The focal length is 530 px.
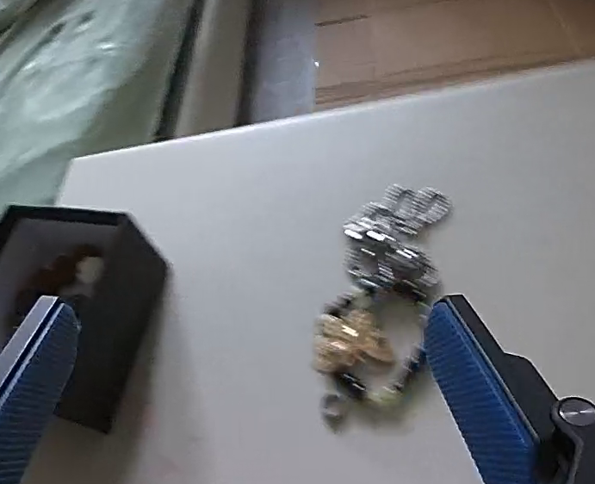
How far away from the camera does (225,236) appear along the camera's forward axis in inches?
12.88

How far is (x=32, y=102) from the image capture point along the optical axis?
0.493 m

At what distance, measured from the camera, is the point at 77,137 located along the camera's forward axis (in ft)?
1.468

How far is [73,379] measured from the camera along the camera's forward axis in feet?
0.791

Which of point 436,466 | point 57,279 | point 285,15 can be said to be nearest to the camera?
point 436,466

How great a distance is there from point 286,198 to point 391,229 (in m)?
0.072

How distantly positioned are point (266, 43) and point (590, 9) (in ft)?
2.480

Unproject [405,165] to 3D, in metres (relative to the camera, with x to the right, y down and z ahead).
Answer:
(0.066, -0.045, 0.319)

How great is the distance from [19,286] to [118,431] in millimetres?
125

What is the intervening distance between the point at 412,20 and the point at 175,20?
2.032 ft

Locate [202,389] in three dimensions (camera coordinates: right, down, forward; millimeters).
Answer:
(-49, 80, 275)

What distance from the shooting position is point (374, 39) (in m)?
1.079

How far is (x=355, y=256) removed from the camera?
0.969 feet

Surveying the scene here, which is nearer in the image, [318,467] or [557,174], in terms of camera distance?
[318,467]

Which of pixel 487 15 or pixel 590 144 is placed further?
pixel 487 15

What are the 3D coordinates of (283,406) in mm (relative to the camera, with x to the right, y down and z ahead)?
(-6, 83, 259)

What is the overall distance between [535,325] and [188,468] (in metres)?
0.185

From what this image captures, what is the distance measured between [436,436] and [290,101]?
89.9 cm

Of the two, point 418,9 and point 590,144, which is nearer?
point 590,144

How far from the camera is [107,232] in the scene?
0.298m

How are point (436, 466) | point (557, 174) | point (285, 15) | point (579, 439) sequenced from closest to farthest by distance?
point (579, 439) < point (436, 466) < point (557, 174) < point (285, 15)

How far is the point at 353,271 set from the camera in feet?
0.953

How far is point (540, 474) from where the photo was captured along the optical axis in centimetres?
7.2
